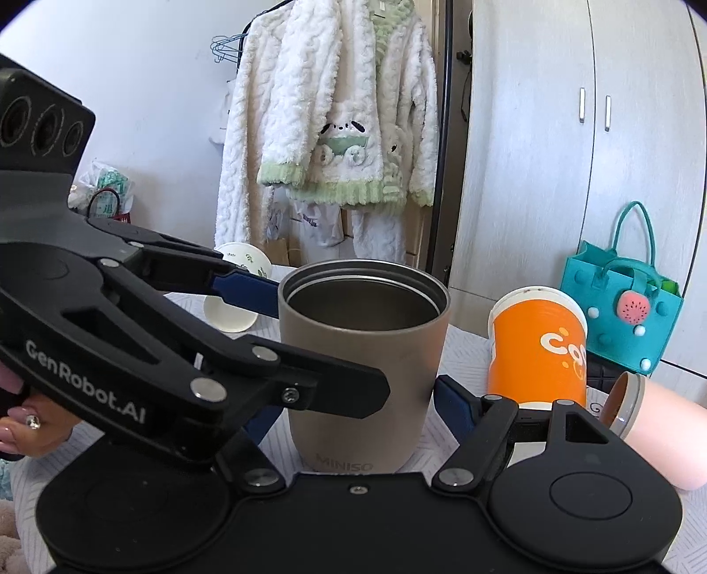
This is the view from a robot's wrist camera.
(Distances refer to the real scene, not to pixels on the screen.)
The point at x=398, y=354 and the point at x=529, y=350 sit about 4.7 in from each other.
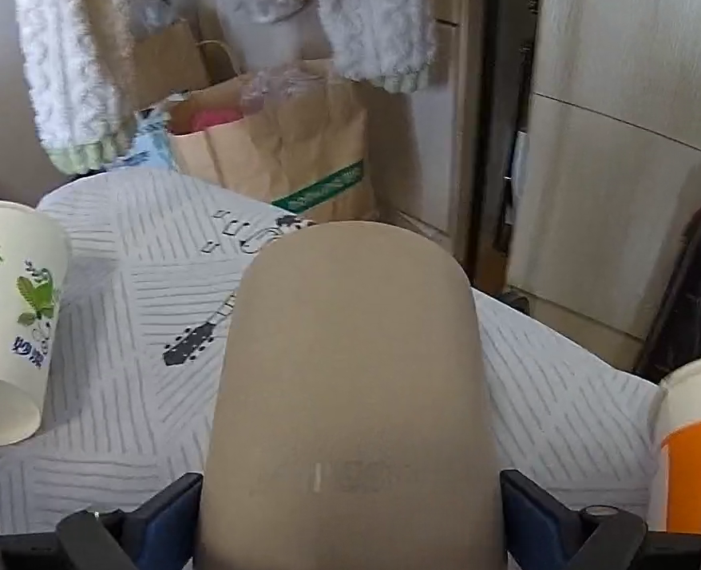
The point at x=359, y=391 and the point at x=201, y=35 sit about 54.7 in from each other.
